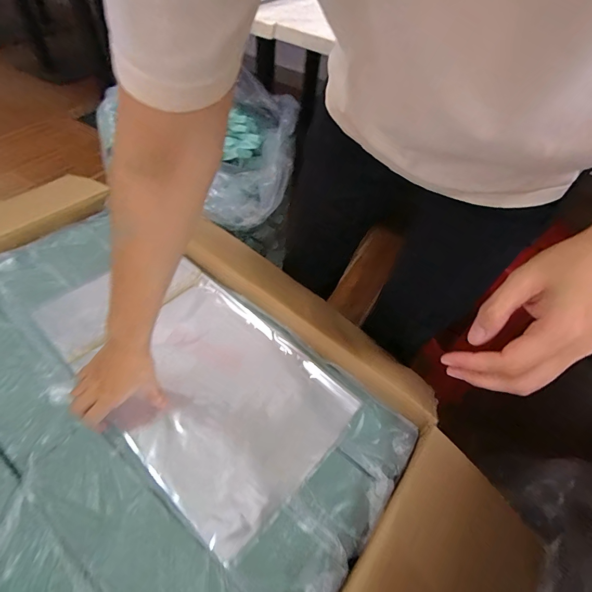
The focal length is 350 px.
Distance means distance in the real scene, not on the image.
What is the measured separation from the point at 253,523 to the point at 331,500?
9.9cm

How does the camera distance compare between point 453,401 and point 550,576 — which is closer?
point 550,576

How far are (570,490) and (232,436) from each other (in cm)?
49.2

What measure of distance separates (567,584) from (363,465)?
0.283 meters

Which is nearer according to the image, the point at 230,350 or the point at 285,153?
the point at 230,350

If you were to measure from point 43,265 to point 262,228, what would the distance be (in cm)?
58.5

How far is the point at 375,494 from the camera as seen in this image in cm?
42.7

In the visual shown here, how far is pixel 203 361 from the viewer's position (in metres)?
0.555

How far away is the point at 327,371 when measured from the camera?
1.787ft

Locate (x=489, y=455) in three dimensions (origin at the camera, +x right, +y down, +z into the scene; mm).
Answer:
(366, 301, 662)

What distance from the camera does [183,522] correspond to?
0.417 meters

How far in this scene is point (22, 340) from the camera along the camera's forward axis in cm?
53.6

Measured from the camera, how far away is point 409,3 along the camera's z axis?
0.545 feet

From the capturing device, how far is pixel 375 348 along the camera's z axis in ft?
1.828

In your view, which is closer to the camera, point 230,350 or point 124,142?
point 124,142

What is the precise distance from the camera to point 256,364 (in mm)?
556

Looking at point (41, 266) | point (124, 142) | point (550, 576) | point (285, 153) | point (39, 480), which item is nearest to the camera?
point (124, 142)

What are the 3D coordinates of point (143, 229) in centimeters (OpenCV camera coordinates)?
(-13.1, -5.8, 30.2)

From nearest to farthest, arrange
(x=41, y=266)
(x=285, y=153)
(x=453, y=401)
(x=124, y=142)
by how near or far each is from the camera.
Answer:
(x=124, y=142) < (x=41, y=266) < (x=453, y=401) < (x=285, y=153)

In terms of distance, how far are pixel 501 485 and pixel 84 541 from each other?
63.5 centimetres

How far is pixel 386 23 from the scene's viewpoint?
18.2 centimetres

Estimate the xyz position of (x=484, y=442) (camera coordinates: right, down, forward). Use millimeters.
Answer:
(368, 288, 687)

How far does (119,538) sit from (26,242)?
532 mm
